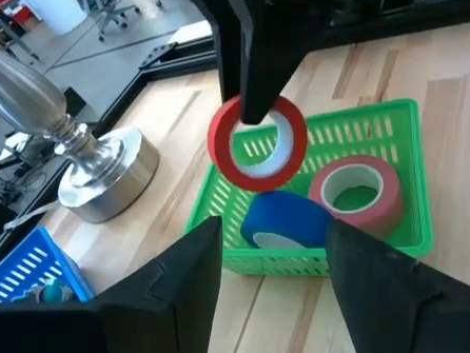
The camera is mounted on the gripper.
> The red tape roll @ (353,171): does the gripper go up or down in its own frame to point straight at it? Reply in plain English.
It's down.
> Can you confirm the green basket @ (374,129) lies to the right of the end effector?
Yes
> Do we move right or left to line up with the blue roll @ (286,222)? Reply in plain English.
Right.
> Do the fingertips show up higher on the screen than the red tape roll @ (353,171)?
No.
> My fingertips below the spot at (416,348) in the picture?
No.
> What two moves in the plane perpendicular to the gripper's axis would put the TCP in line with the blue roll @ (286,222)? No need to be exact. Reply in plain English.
Go 15 millimeters to the right and 41 millimeters down.
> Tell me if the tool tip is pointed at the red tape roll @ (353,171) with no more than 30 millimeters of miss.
No
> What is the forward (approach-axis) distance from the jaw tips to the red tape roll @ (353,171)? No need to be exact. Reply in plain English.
129 millimeters.
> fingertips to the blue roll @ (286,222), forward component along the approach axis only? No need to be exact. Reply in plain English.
Something like 83 millimeters.
